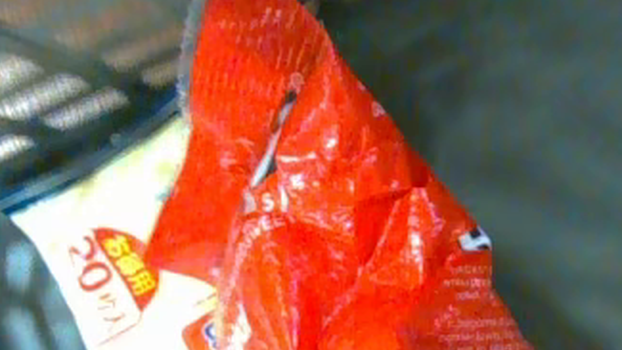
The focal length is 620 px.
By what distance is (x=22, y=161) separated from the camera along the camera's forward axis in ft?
0.747

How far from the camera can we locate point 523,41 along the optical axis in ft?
0.698

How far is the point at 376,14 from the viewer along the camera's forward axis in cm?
21.7

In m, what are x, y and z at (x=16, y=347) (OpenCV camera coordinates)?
(-0.110, 0.066, 0.255)

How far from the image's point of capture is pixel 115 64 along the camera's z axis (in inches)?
7.47

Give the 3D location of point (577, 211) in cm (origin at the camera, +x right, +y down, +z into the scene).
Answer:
(9.6, 1.3, 21.2)

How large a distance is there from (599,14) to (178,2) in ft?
0.460

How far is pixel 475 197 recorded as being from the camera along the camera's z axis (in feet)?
0.719

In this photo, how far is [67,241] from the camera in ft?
0.743

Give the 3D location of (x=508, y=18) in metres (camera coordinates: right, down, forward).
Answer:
(0.070, -0.056, 0.213)

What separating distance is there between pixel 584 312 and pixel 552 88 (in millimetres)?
83

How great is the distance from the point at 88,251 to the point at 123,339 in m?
0.032

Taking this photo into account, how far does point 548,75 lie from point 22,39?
160 mm

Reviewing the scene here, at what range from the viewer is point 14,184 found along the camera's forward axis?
24.1cm

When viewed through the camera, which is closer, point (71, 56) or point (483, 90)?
point (71, 56)

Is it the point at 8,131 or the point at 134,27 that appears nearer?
the point at 134,27

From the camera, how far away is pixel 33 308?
255 mm

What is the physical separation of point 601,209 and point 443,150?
6.2 cm

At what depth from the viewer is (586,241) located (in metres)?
0.212

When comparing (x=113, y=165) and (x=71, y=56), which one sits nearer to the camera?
(x=71, y=56)
